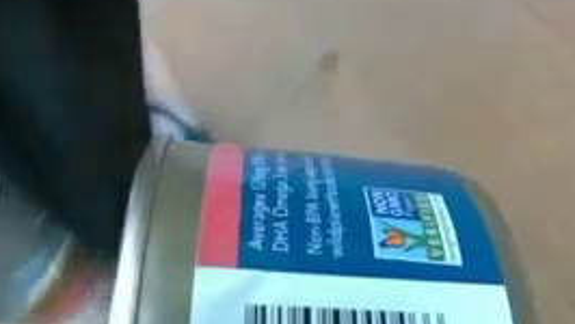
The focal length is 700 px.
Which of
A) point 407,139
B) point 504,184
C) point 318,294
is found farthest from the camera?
point 407,139

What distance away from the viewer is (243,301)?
7.1 cm

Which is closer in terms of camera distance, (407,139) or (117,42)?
(117,42)

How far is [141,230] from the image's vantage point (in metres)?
0.077

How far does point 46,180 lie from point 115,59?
0.027 m

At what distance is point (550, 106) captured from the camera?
149 mm

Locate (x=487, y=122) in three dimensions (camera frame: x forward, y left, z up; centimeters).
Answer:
(15.8, -4.3, 0.8)

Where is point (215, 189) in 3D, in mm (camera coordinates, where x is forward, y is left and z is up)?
(83, 9, -3)

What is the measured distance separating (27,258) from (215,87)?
0.094m

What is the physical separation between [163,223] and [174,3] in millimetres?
217

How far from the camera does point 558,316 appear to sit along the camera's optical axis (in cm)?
13.0

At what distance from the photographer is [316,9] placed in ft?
0.705

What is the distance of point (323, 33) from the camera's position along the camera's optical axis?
209 mm

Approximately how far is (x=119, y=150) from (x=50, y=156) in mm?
14

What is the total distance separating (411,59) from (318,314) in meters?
0.120

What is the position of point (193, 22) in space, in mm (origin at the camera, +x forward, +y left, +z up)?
(264, 35, 50)

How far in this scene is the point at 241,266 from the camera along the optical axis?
7.4 centimetres

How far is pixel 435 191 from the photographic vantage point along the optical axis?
9.0cm

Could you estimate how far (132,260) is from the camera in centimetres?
7.4

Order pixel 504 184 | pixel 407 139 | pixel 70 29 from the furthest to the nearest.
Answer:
pixel 407 139, pixel 504 184, pixel 70 29

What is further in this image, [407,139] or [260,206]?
[407,139]

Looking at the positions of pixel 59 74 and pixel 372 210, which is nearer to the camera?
pixel 372 210
